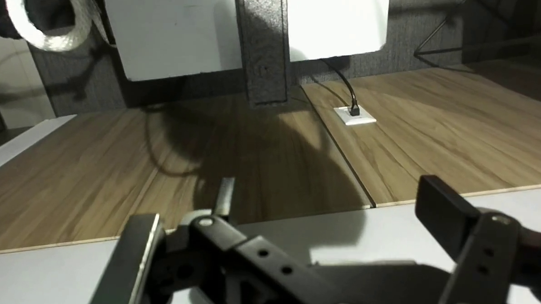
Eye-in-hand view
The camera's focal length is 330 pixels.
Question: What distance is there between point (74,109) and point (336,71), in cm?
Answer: ~106.7 cm.

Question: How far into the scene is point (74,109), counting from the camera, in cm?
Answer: ~135.6 cm.

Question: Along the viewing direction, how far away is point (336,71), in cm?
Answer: ~129.2 cm.

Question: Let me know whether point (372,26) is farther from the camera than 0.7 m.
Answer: No.

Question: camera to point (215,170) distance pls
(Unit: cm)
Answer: ~73.7 cm.

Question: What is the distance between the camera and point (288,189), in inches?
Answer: ~24.8 in.

